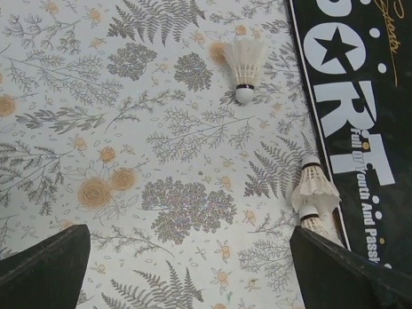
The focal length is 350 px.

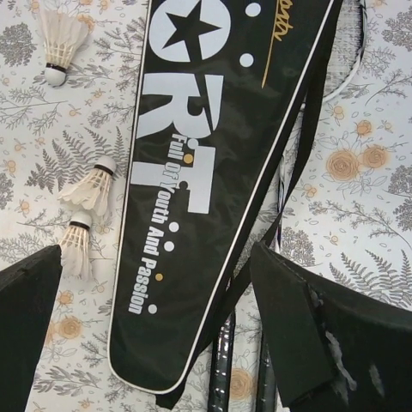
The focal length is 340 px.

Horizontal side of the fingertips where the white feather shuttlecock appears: left
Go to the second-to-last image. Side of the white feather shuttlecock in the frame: right.
